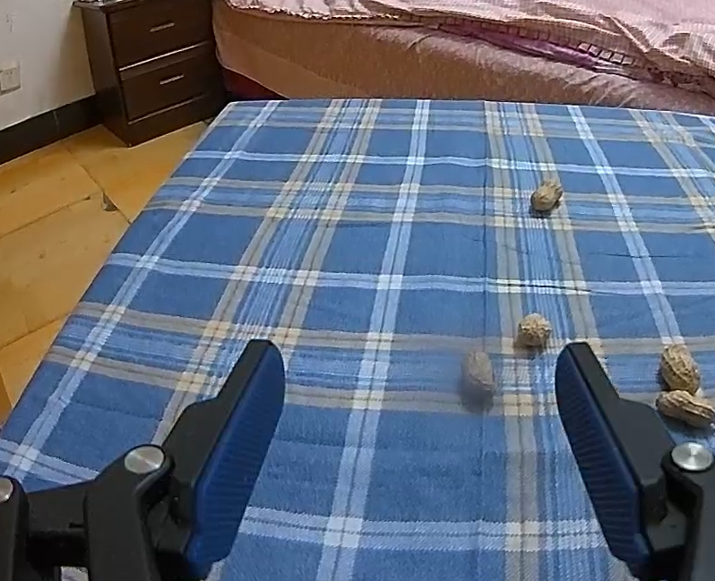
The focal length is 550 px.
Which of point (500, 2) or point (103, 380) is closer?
point (103, 380)

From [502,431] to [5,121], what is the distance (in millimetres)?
2120

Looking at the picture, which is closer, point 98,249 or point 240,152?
point 240,152

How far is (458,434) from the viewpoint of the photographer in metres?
0.23

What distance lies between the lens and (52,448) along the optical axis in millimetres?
224

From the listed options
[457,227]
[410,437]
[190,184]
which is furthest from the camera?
[190,184]

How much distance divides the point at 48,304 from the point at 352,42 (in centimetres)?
99.9

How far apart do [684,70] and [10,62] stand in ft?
6.80

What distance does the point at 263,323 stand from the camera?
0.29m

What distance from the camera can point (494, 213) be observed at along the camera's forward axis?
1.172 feet

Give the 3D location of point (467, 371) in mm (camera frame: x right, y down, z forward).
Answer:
(50, 38, 253)

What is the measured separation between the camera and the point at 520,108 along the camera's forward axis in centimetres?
49.9

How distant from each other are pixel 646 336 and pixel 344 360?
15.5 cm

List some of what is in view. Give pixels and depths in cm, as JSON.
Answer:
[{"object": "nightstand", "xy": [150, 56], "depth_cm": 165.5}, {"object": "blue plaid tablecloth", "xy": [343, 262], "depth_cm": 32.6}, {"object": "pink cover", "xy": [521, 12], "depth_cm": 104.9}]

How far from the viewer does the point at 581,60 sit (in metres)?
0.94

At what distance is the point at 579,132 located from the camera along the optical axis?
45.4cm

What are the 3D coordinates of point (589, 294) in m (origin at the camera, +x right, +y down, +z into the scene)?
(0.128, 0.004, 0.288)

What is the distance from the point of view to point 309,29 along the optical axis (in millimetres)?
1405
